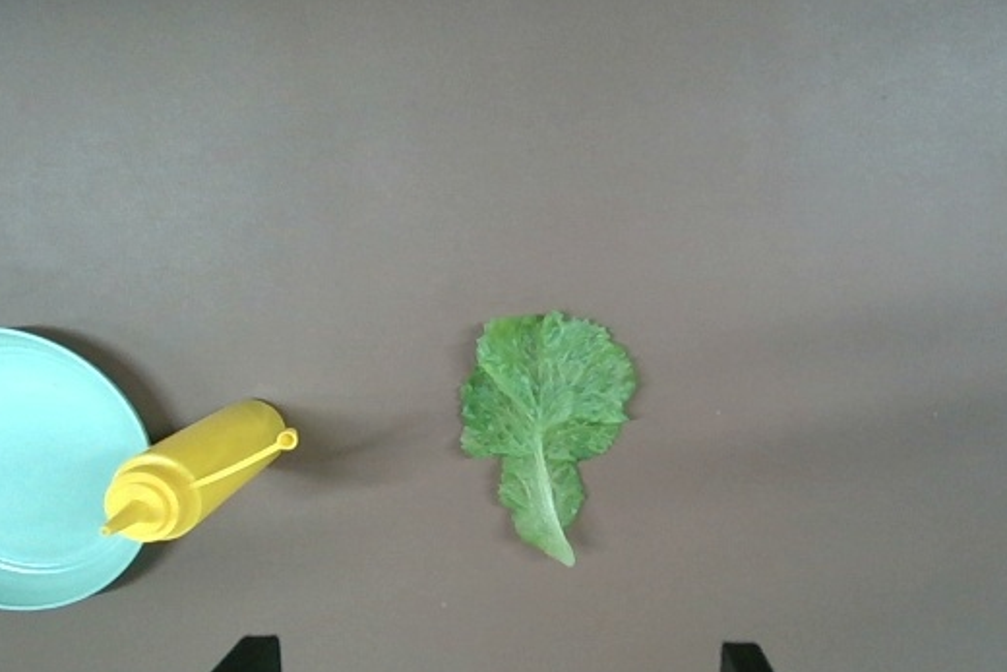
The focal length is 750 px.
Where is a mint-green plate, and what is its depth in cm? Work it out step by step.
Position in the image: (33, 430)
Edges: (39, 337), (39, 607)
Size in pixels = 607 - 337 = 270 px
Real size ~ 19.0 cm
Distance from the camera = focal length * real size / size in pixels = 750 * 19.0 / 270 = 52.8 cm
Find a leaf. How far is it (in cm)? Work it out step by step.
Position in the image: (549, 384)
Edges: (505, 506), (575, 317)
Size in pixels = sqrt((575 - 505)**2 + (506 - 317)**2) = 202 px
Real size ~ 14.0 cm
Distance from the camera = focal length * real size / size in pixels = 750 * 14.0 / 202 = 52.0 cm
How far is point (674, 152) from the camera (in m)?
0.489
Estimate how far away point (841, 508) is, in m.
0.542
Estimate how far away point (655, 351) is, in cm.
51.5
